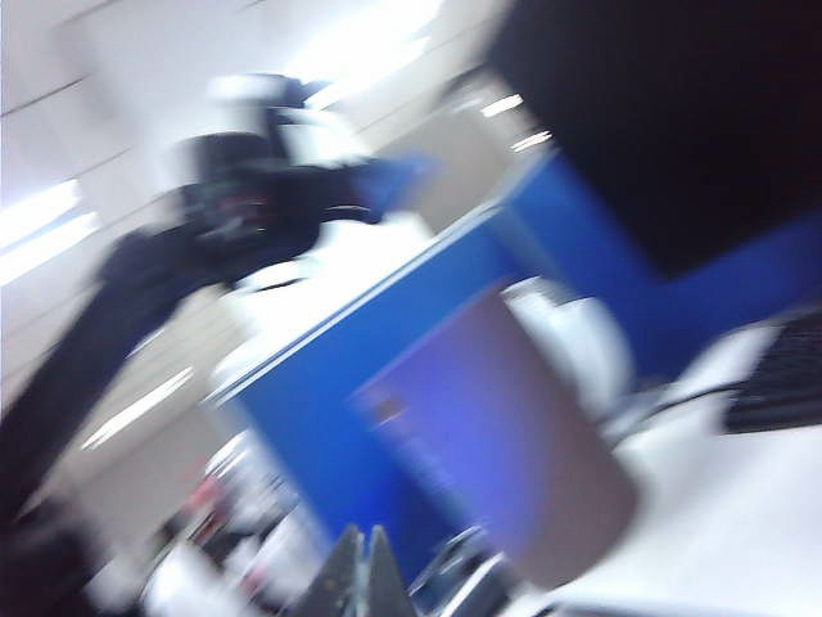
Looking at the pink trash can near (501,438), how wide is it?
15.7cm

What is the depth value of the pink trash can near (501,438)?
52.2cm

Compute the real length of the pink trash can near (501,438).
25.1cm

